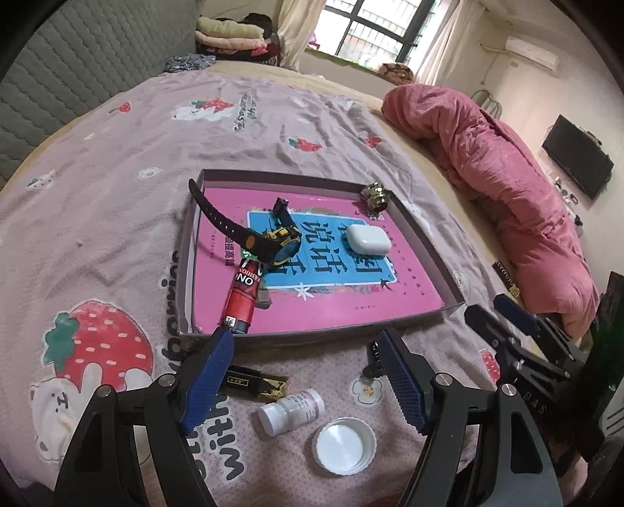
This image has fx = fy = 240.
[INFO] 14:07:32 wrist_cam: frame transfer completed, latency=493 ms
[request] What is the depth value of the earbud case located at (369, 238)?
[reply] 11.3 inches
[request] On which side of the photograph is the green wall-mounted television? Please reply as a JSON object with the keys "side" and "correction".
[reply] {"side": "right", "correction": "The wall-mounted television is black, not green."}
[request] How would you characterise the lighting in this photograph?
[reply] The scene is lit evenly, with daylight entering through a window in the background.
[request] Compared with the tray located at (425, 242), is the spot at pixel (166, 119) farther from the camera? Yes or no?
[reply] Yes
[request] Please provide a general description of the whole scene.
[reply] The photograph shows a bedroom in which a shallow box with a pink interior rests on a bed, holding a watch, a red cylindrical item, a white case and other small objects. A small white container and a round white lid lie on the patterned bedding in front of it, between the dark jaws of a gripper. A bunched pink duvet, a window and a wall-mounted screen are visible in the background.
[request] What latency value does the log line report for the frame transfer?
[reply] The log line reports a latency of 493 ms.
